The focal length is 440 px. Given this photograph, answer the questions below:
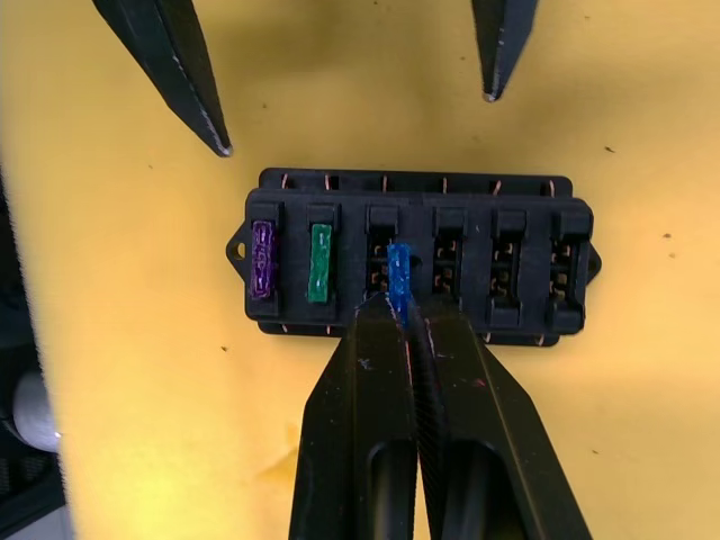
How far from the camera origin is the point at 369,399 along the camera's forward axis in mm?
62

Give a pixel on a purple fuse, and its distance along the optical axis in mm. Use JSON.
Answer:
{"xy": [264, 257], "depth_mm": 115}

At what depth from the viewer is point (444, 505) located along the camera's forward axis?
62 millimetres

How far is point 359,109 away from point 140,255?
8.2 cm

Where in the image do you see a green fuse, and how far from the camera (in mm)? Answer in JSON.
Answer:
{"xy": [320, 263], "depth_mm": 114}

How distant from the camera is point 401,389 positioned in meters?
0.064

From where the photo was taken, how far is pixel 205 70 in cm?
10.3

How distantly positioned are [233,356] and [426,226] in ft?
0.241

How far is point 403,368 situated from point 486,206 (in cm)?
6.0

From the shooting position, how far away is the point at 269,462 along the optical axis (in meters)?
0.143

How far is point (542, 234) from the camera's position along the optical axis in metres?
0.112

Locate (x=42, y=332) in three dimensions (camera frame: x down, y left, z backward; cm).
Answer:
(2.3, 10.7, -14.6)

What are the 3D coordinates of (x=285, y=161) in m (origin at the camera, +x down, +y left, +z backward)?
(-0.031, 0.022, -0.132)

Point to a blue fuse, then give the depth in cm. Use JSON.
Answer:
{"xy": [399, 271], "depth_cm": 10.6}

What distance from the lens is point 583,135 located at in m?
0.128

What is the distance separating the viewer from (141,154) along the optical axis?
0.437 feet

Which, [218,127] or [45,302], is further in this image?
[45,302]

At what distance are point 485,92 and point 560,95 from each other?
35 millimetres
